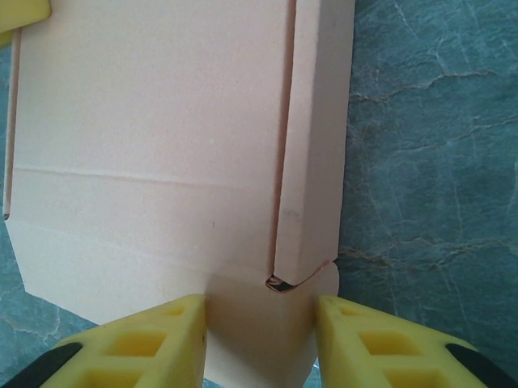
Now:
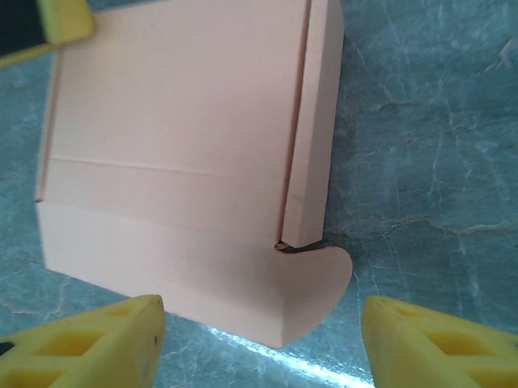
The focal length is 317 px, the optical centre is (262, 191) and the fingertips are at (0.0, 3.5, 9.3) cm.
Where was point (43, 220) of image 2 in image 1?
[12, 239]
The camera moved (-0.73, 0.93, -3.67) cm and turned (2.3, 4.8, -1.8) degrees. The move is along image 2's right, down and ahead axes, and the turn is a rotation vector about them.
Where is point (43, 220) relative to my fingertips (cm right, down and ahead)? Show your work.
Match in image 1: (12, 239)
Lens distortion: small
With the camera's turn undone = (12, 239) rotated by (-2.3, -4.8, 1.8) degrees = (-38, 247)
Disparity in x = -38 − 43 = -81 px
Pixels from centre = -38 − 262 = -300 px
Depth = (focal length × move right − pixels from centre × move ahead) ÷ disparity = (317 × (-0.73) − (-300) × (-3.67)) ÷ (-81) = (-231.41 − 1101) ÷ (-81) = -1332.41 ÷ (-81) = 16.4 cm
Right of the camera ≈ -11.5 cm
Down from the camera ≈ 1.5 cm
Offset = (right, down, depth) − fingertips = (-11.5, 1.5, 16.4) − (0.0, 3.5, 9.3) = (-11.5, -2.0, 7.1) cm
Between the fingers? no
